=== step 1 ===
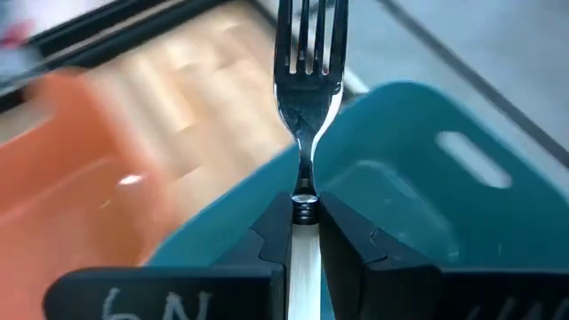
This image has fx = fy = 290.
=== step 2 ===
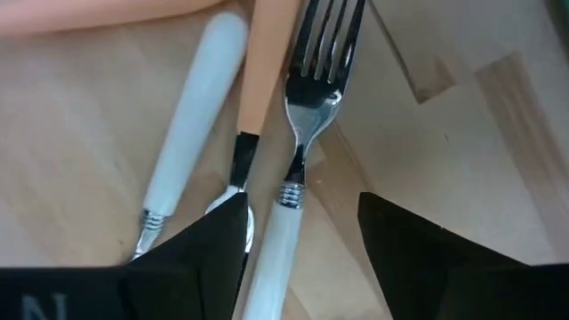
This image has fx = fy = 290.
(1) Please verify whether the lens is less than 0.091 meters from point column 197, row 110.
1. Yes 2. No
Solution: 2
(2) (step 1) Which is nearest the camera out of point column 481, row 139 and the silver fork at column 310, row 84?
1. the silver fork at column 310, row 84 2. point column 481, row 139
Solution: 1
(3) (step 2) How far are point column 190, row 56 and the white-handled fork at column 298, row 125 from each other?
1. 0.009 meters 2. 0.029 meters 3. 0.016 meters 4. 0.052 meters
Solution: 4
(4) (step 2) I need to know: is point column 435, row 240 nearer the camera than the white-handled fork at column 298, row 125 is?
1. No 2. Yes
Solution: 2
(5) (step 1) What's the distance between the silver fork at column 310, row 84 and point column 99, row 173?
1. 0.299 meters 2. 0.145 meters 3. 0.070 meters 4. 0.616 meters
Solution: 1
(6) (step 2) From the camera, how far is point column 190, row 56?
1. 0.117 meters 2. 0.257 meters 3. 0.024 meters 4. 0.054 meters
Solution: 1
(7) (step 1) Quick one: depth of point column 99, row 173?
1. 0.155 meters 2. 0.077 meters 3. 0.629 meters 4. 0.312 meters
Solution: 4
